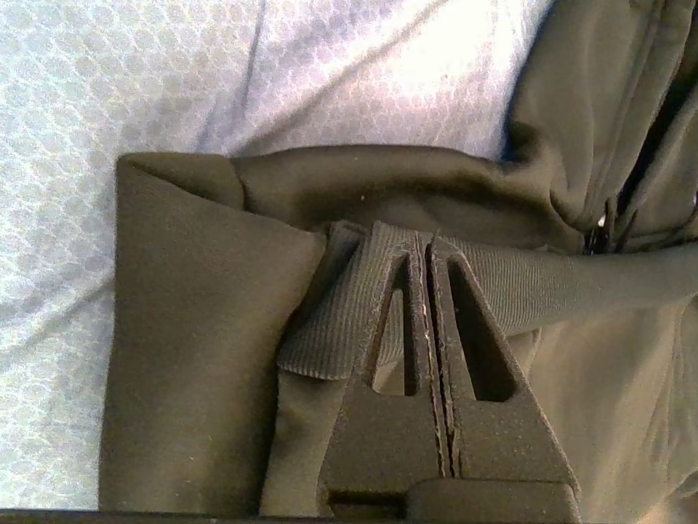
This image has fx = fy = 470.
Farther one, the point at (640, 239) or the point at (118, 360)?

the point at (640, 239)

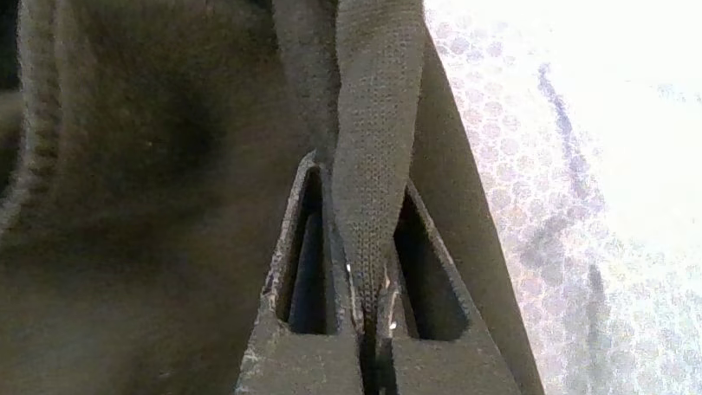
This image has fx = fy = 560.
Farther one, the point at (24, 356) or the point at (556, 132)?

the point at (556, 132)

